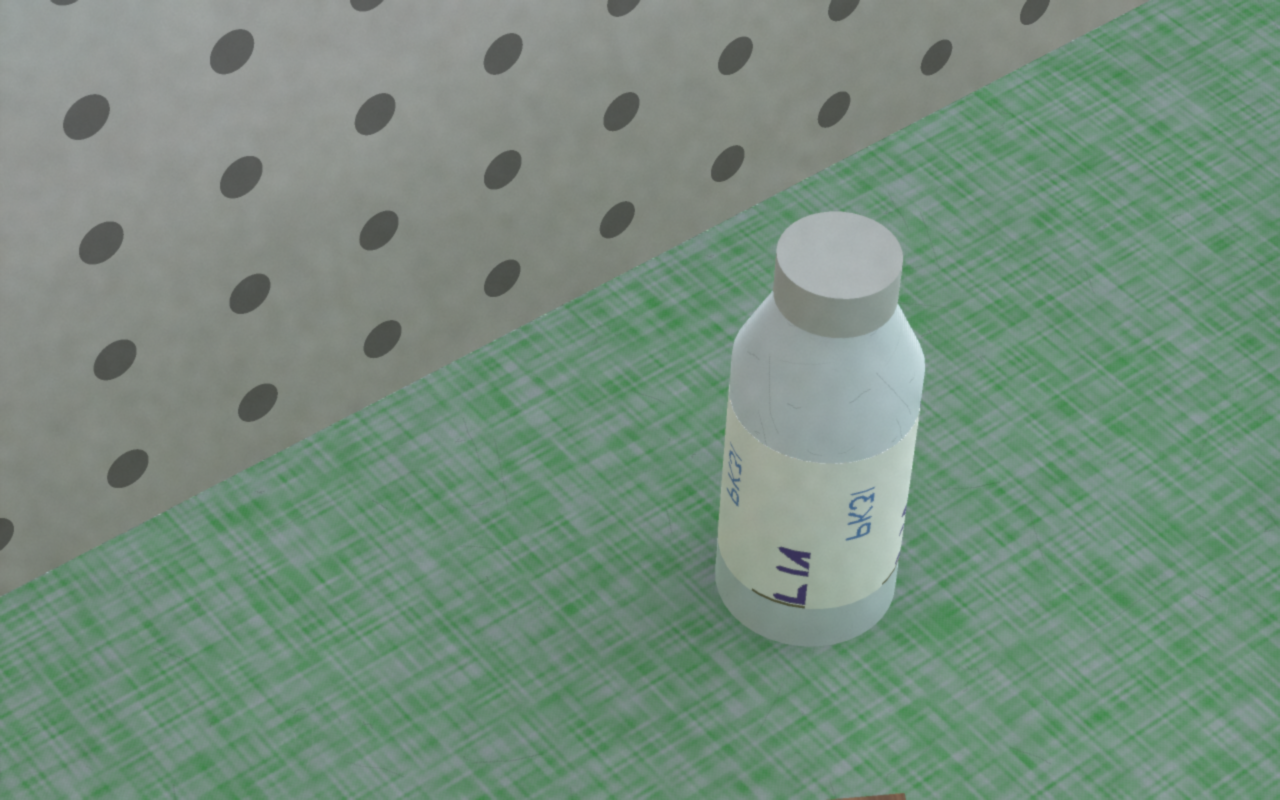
Roughly how far is the bottle at pixel <820, 437> from the spot at pixel <807, 465> in the actual scene (cm)? -> 1.1 centimetres.
How far is the spot at pixel <901, 517> to the spot at pixel <895, 322> (cm)? -> 6.4 centimetres.
What is the depth value of the spot at pixel <714, 351> (cm)? -> 90.8 centimetres.
100 centimetres — is the bottle at pixel <820, 437> closer than that to the camera? -> Yes.
what depth is the spot at pixel <895, 322> at
In cm, please. -> 77.7 centimetres.
Estimate the camera's range to the spot at pixel <807, 465>. In cm, please. -> 78.6 centimetres.
Camera-to-spot at pixel <726, 580> range (cm)? -> 83.7 centimetres.
Say whether the spot at pixel <900, 394> is located less than 50 centimetres from the camera that shot this. -> No.
